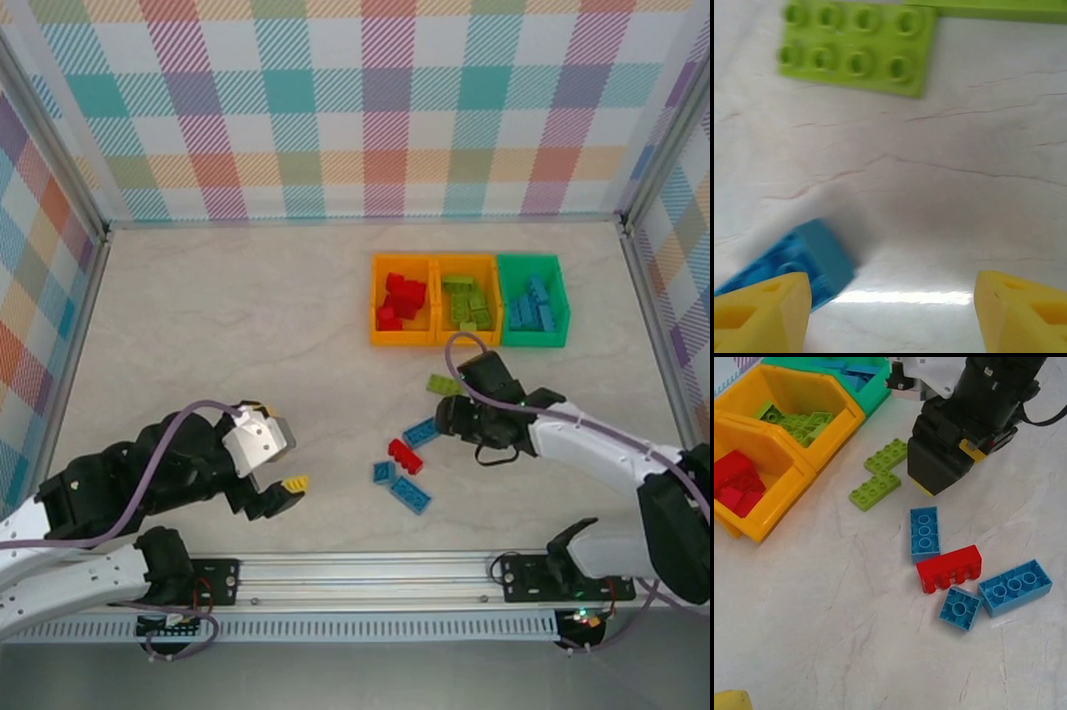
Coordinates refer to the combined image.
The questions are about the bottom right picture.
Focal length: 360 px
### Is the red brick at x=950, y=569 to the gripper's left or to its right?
right

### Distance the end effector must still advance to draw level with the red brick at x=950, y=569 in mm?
247

